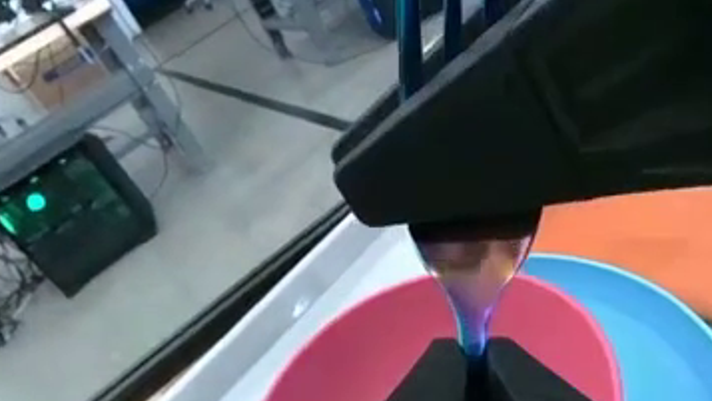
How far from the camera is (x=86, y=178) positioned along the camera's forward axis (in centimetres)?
273.4

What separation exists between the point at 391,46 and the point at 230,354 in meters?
3.202

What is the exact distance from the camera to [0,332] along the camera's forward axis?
2.684 m

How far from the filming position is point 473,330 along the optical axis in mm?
101

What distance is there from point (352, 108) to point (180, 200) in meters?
0.882

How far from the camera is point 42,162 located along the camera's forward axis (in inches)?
104.53

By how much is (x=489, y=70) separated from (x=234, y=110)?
12.174 ft

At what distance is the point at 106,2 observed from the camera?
9.123ft

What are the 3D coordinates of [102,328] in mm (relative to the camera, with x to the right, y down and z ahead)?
(-908, 466, 2397)

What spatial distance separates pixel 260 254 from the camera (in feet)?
7.656

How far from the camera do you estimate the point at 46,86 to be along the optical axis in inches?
125.43

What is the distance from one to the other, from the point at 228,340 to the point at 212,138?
125.16 inches

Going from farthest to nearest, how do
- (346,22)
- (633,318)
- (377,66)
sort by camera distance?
(346,22) → (377,66) → (633,318)

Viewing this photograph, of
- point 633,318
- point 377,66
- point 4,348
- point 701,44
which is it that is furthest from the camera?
point 377,66

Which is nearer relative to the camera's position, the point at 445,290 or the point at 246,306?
the point at 445,290

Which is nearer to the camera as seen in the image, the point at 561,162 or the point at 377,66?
the point at 561,162

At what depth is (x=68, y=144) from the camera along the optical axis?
8.912ft

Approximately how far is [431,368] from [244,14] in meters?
5.205

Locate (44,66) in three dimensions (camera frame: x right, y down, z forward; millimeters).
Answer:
(-1409, -601, 3160)

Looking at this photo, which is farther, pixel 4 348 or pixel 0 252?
pixel 0 252

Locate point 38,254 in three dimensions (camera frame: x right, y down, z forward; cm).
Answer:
(-124.0, 21.9, 266.2)

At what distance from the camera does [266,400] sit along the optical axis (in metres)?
0.268

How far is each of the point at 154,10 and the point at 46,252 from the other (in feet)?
11.484
